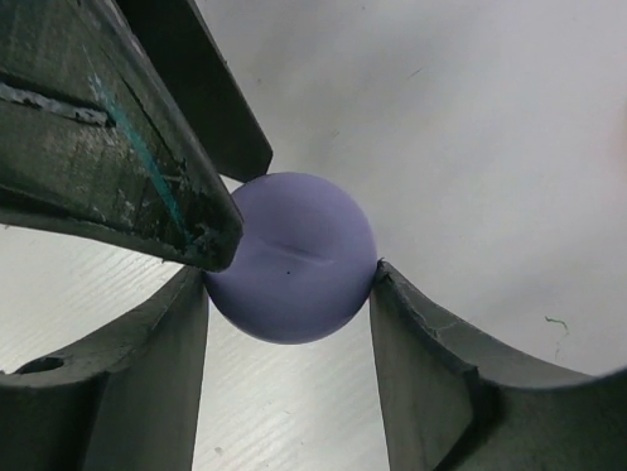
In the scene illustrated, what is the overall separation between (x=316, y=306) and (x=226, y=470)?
13.4cm

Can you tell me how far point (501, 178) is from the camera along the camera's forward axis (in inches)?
8.31

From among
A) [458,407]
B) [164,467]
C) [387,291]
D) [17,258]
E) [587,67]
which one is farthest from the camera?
[17,258]

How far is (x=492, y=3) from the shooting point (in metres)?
0.212

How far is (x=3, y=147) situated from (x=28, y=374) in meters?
0.042

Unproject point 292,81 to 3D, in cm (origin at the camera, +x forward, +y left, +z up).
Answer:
(22.2, 1.0, 7.1)

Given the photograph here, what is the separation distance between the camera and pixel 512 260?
0.691 feet

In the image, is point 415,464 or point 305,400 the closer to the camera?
point 415,464

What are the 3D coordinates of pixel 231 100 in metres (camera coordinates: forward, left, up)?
(0.150, 0.025, 0.042)

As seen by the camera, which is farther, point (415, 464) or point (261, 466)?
point (261, 466)

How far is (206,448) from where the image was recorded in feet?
0.745

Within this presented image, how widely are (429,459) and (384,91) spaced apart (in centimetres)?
16.9

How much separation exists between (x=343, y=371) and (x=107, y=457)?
0.539 feet

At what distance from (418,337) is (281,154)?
14.8cm

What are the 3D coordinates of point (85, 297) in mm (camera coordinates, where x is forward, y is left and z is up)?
(235, 110, -30)

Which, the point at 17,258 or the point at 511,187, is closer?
the point at 511,187

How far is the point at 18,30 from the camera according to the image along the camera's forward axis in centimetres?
7.8

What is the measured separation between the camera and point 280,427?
8.77 inches

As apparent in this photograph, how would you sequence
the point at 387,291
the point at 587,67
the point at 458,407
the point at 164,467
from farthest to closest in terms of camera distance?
the point at 587,67
the point at 387,291
the point at 164,467
the point at 458,407

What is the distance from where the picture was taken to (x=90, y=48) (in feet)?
0.264

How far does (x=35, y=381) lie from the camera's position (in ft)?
0.199

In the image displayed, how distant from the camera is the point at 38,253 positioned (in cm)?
23.8

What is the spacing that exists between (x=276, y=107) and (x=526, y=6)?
11.7 cm
